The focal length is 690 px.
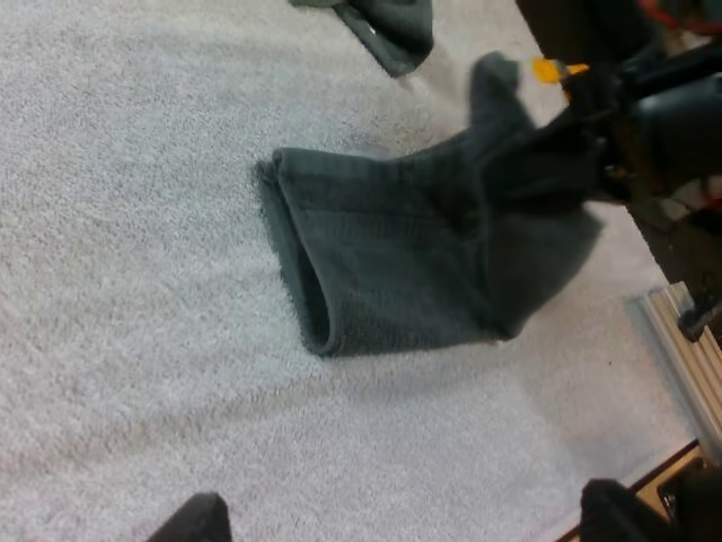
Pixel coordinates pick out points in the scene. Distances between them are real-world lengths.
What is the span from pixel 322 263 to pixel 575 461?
8.72 inches

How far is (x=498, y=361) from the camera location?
1.457ft

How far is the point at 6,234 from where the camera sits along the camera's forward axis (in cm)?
29.3

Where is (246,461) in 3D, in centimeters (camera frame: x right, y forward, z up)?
(-6.1, 31.9, -8.3)

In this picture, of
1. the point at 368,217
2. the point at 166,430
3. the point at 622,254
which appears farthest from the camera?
the point at 622,254

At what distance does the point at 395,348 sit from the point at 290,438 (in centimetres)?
8.7

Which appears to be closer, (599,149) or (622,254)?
(599,149)

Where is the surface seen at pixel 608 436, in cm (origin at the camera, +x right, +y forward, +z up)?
(16.4, 49.3, -11.0)

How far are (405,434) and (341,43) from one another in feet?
0.841

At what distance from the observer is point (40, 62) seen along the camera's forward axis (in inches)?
12.93

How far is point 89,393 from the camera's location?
0.951ft

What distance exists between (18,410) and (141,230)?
0.098m

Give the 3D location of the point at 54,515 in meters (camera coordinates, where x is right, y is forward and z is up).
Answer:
(-0.125, 0.267, -0.090)

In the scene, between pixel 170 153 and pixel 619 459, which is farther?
pixel 619 459

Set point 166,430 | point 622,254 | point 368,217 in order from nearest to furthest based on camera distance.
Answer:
point 166,430
point 368,217
point 622,254

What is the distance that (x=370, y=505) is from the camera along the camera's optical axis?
35.0 centimetres

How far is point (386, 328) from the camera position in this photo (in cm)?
39.5

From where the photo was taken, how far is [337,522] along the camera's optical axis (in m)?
0.336

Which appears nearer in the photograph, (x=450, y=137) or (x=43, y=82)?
(x=43, y=82)

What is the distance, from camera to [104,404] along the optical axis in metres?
0.292

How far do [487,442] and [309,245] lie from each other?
159 millimetres

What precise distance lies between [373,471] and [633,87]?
0.227 meters

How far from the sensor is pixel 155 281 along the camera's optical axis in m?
0.324
